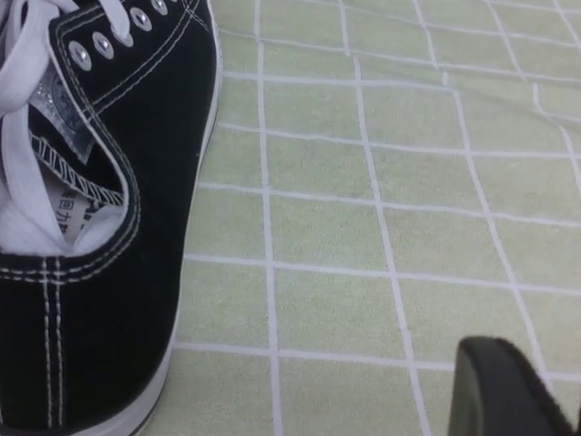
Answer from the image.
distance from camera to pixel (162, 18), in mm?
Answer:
297 millimeters
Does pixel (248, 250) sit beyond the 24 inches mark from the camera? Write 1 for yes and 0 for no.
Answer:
0
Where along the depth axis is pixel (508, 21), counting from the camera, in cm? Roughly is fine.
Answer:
46 centimeters
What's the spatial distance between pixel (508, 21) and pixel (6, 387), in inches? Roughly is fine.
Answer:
15 inches
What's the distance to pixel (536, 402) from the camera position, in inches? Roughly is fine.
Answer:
4 inches
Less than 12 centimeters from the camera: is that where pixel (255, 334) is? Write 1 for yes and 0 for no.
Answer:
0
